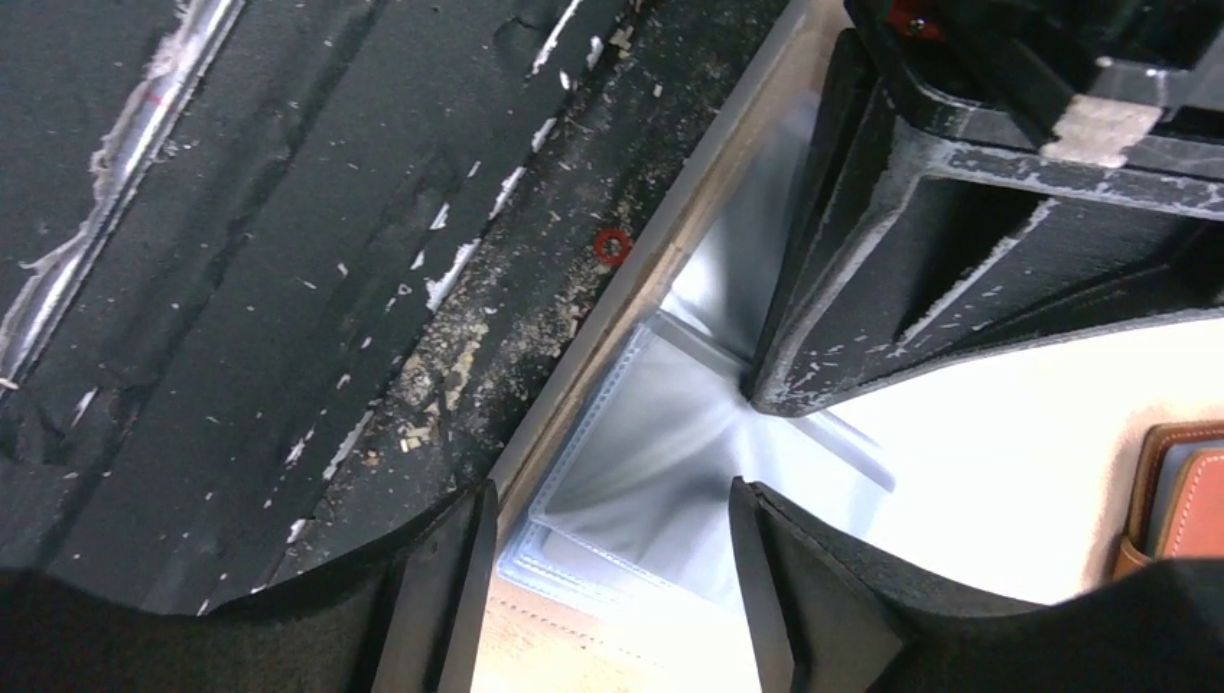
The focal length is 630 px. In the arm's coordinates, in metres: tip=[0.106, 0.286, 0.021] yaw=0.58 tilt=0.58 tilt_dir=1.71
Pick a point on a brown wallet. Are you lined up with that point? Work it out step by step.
Brown wallet: pixel (1175, 520)
Going straight down, the gripper lands at: (606, 451)
Offset right in the image ~ 0.179 m
Offset up in the image ~ -0.039 m
Image right, in the arm's axes = (cos(yaw), sin(yaw)) = (cos(0.58), sin(0.58)) = (0.836, 0.548)
Image up, in the arm's axes = (-sin(yaw), cos(yaw)) = (-0.548, 0.836)
Move = offset right * image right + offset up * image up = 0.179 * (0.836, 0.548) + (-0.039) * (-0.548, 0.836) = (0.171, 0.065) m
New position = tip + move = (0.106, 0.286) + (0.171, 0.065) = (0.277, 0.351) m
Distance to move = sqrt(0.171**2 + 0.065**2) = 0.183 m
Lined up (within 0.02 m)? 0.183 >= 0.02, so no
